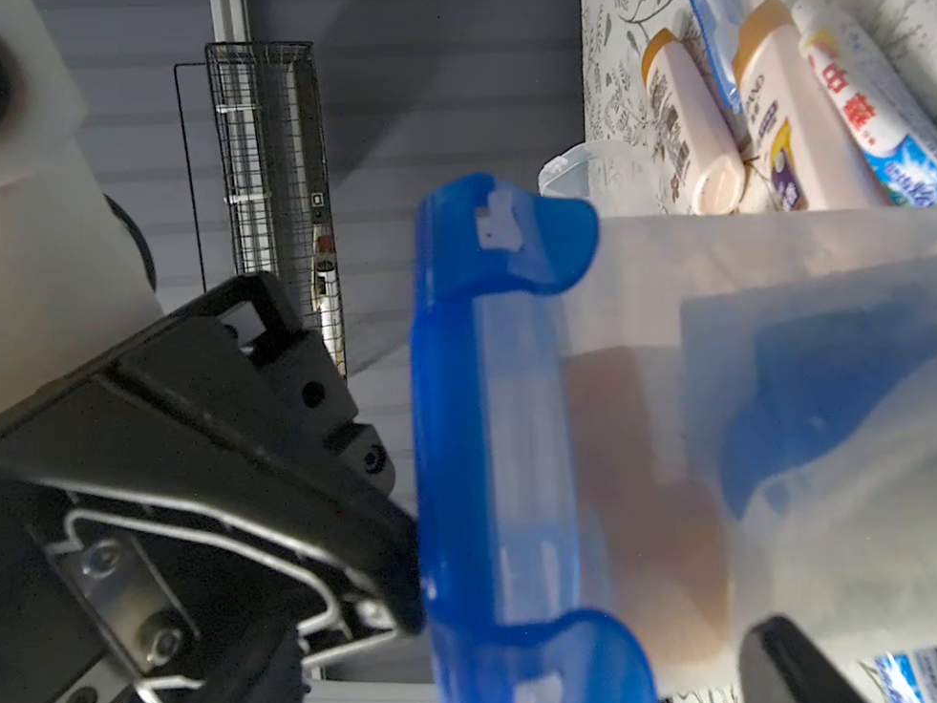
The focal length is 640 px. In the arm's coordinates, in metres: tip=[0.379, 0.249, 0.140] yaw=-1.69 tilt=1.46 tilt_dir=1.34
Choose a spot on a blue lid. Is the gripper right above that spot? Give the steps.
Blue lid: pixel (543, 668)
Spot straight below the gripper: (840, 624)
Offset right in the picture ≈ 0.013 m, ignoring height (the point only appears left of the landing spot because of the viewpoint)
Offset up in the picture ≈ 0.012 m, ignoring height (the point only appears below the landing spot because of the viewpoint)
Picture right, in the arm's axes = (cos(yaw), sin(yaw)) = (cos(-1.69), sin(-1.69)) = (-0.119, -0.993)
Picture up, in the arm's axes = (-sin(yaw), cos(yaw)) = (0.993, -0.119)
Move = offset right × picture right + offset up × picture up = 0.013 × (-0.119, -0.993) + 0.012 × (0.993, -0.119) = (0.010, -0.014) m
Goal = tip + move = (0.379, 0.249) + (0.010, -0.014) = (0.389, 0.235) m
Distance to move = √(0.010² + (-0.014)²) = 0.017 m
Lined up (within 0.02 m)? 0.017 < 0.02, so yes
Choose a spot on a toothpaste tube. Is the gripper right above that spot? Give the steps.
Toothpaste tube: pixel (912, 159)
Spot straight below the gripper: (840, 624)
Offset right in the picture ≈ -0.099 m, ignoring height (the point only appears right of the landing spot because of the viewpoint)
Offset up in the picture ≈ 0.050 m
Picture right, in the arm's axes = (cos(yaw), sin(yaw)) = (cos(-1.69), sin(-1.69)) = (-0.119, -0.993)
Picture up, in the arm's axes = (-sin(yaw), cos(yaw)) = (0.993, -0.119)
Move = offset right × picture right + offset up × picture up = -0.099 × (-0.119, -0.993) + 0.050 × (0.993, -0.119) = (0.061, 0.092) m
Goal = tip + move = (0.379, 0.249) + (0.061, 0.092) = (0.440, 0.341) m
Distance to move = √(0.061² + 0.092²) = 0.110 m
Lined up (within 0.02 m)? 0.110 ≥ 0.02, so no
